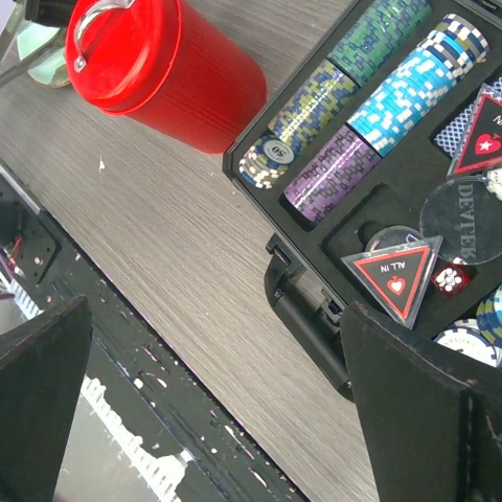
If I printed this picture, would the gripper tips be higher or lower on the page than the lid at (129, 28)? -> In the picture, the gripper tips appear lower than the lid at (129, 28).
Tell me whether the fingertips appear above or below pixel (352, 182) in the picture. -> In the picture, the fingertips are below pixel (352, 182).
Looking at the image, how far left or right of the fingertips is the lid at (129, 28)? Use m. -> Looks like 0.06 metres to the left.
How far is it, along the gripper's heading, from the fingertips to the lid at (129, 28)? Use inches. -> Roughly 10 inches.
